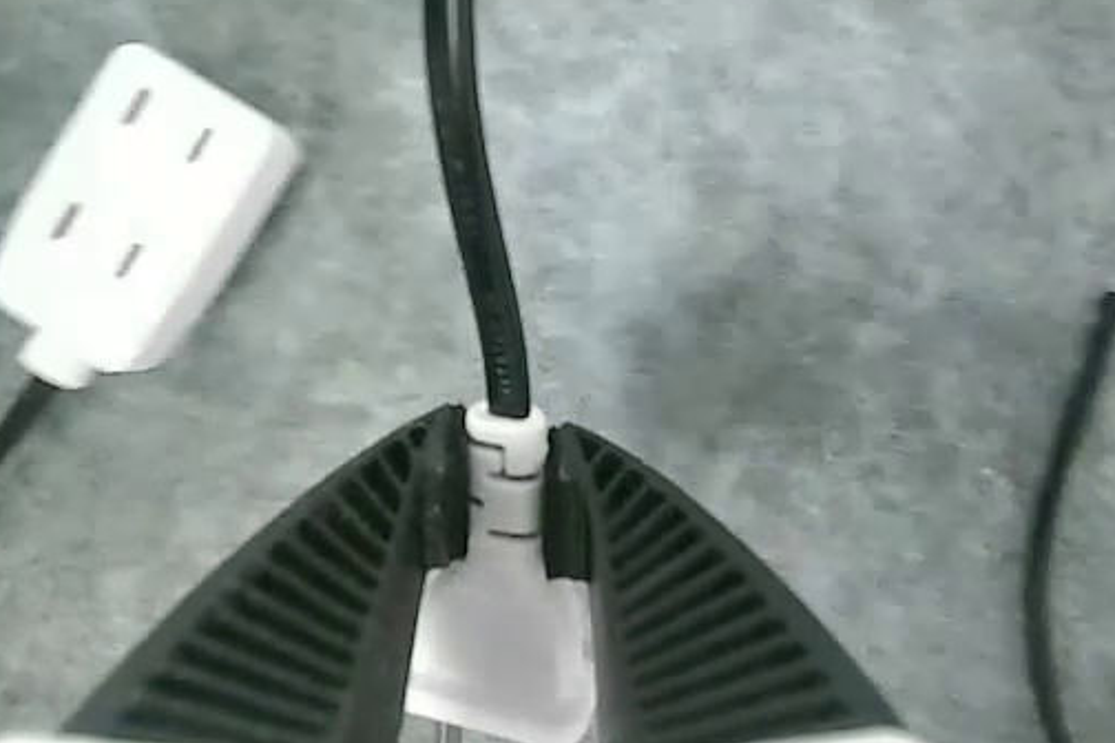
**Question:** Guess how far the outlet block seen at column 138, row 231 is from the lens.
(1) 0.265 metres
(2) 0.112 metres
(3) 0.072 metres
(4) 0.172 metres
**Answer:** 4

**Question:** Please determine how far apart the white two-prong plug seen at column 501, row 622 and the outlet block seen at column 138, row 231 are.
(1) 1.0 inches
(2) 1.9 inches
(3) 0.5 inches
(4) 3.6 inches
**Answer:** 4

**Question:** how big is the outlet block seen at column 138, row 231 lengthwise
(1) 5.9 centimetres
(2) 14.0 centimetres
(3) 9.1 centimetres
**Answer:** 1

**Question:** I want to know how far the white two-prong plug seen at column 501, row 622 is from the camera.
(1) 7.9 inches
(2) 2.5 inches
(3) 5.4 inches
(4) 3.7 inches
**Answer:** 3

